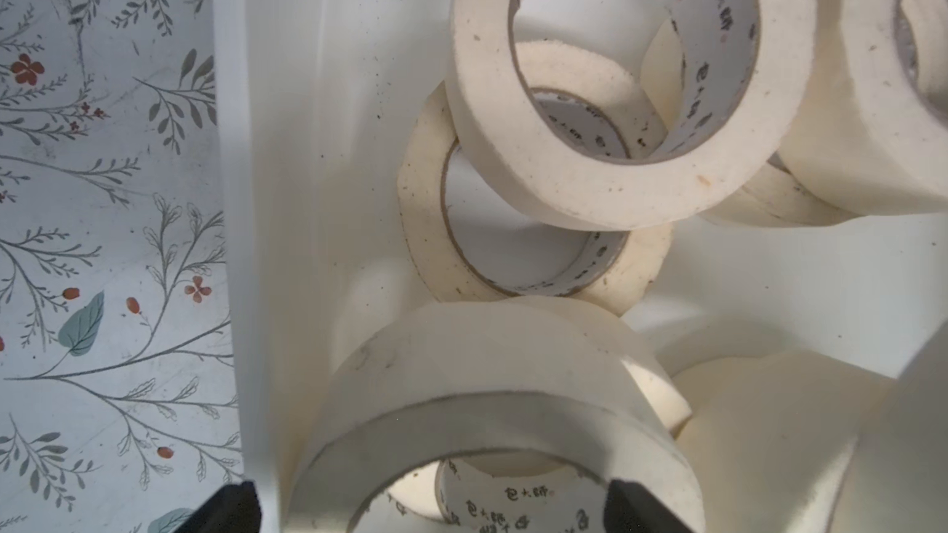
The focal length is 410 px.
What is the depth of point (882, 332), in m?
0.21
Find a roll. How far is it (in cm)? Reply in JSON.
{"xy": [473, 376], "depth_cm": 9.4}
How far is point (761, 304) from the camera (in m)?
0.21
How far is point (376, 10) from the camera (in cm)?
19.8
